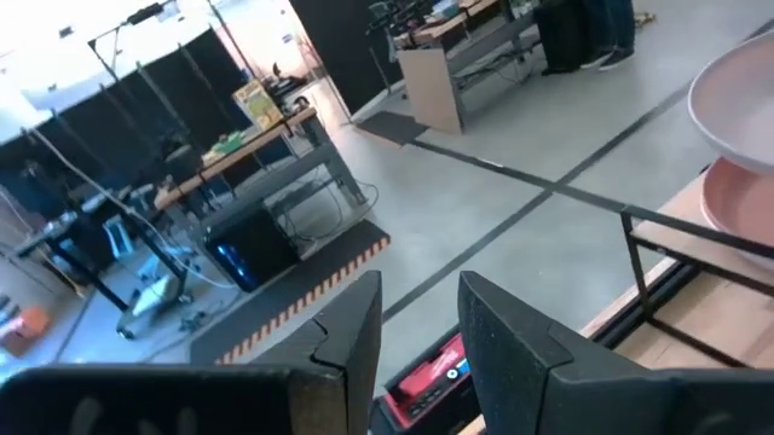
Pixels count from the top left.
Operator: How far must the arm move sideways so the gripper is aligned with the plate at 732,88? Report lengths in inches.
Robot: 10.6 in to the right.
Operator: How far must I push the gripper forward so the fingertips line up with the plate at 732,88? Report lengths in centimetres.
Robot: About 24.0 cm.
